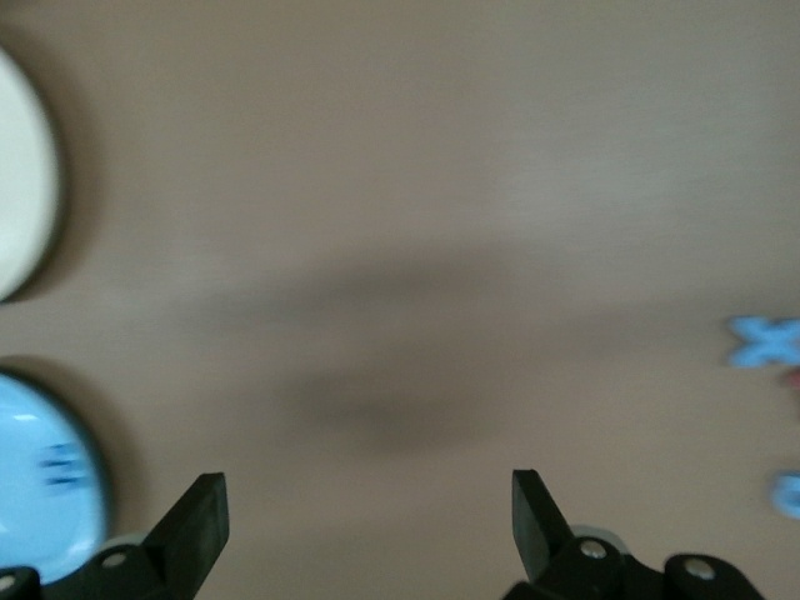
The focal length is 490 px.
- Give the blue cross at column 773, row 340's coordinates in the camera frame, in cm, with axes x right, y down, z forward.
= (20.0, 2.1, 25.8)
